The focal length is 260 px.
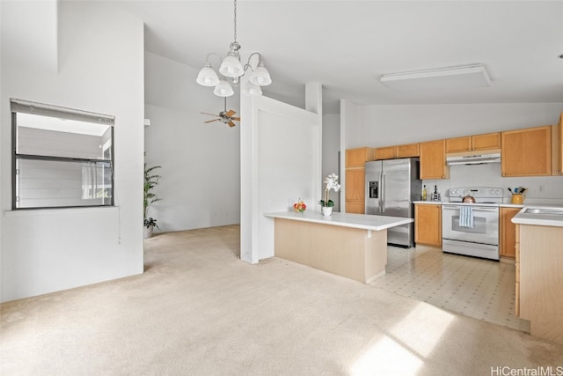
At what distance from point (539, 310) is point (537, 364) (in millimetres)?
534

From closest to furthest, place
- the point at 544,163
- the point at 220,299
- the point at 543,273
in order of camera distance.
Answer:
the point at 543,273, the point at 220,299, the point at 544,163

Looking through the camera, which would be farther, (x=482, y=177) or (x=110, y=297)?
(x=482, y=177)

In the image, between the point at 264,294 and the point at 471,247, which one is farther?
the point at 471,247

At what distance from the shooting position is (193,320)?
228 centimetres

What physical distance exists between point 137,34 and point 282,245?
3616 millimetres

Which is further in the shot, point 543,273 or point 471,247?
point 471,247

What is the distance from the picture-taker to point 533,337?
2.02 meters

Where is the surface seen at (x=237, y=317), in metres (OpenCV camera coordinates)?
(-0.39, 1.14, 2.33)

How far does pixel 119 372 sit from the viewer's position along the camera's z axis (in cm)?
163

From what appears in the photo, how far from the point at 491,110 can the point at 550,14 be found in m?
2.90

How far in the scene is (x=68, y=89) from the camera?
2990 mm

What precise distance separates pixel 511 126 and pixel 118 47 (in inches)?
243

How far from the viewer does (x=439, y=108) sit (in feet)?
17.3

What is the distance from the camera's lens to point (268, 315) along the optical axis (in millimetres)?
2363

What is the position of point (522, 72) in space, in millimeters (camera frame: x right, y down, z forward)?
(3019, -1446, 3301)

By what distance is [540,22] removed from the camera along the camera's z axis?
2330 mm

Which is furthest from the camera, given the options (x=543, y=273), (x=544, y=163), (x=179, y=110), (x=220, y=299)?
(x=179, y=110)

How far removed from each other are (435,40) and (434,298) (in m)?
2.80

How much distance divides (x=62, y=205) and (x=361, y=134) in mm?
5896

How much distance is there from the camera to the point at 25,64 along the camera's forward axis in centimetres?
272

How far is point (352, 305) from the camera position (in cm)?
256

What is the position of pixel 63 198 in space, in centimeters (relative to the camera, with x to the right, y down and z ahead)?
(-259, 13, 313)
